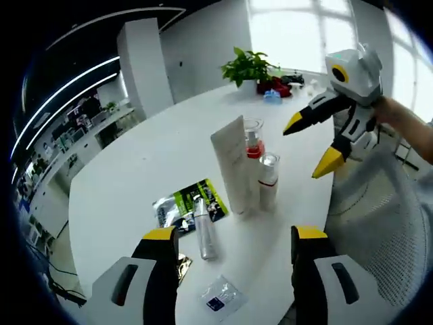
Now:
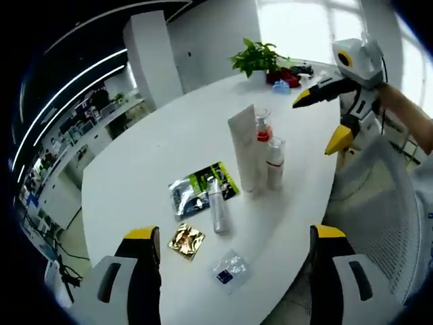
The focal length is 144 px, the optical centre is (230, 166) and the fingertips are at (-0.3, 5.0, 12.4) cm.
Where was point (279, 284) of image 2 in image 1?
[273, 312]
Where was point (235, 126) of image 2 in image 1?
[219, 142]
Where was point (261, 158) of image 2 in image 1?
[252, 176]
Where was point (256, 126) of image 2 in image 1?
[245, 141]
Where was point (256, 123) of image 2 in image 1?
[245, 138]
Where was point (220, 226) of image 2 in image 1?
[207, 253]
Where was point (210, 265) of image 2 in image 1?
[199, 291]
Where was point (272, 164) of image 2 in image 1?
[265, 184]
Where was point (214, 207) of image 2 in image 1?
[201, 231]
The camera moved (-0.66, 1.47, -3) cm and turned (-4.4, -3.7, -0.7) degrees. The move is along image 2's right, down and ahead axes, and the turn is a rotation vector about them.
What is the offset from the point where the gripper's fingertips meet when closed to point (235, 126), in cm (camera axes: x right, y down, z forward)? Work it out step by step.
In image 1: (219, 142)
Lens distortion: small
Corrected for the turn = (219, 142) rotated by (4.4, 3.7, 0.7) degrees = (229, 130)
Shift in x = 229 − 235 = -6 px, too small to triangulate
Estimated depth ≈ 17.4 cm
Right of the camera ≈ 0.6 cm
Down from the camera ≈ -5.0 cm
From the fingertips = (right, down, depth) − fingertips = (0.6, -5.0, 17.4) − (-0.3, 5.0, 12.4) = (0.9, -10.0, 5.0) cm
Between the fingers? no
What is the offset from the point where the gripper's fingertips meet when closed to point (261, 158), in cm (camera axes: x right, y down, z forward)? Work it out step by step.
In image 1: (252, 176)
Lens distortion: small
Corrected for the turn = (252, 176) rotated by (4.4, 3.7, 0.7) degrees = (262, 165)
Shift in y = 165 − 158 = 7 px, too small to triangulate
Estimated depth ≈ 25.5 cm
Right of the camera ≈ 5.6 cm
Down from the camera ≈ -1.6 cm
From the fingertips = (right, down, depth) − fingertips = (5.6, -1.6, 25.5) − (-0.3, 5.0, 12.4) = (5.9, -6.6, 13.1) cm
Between the fingers? no
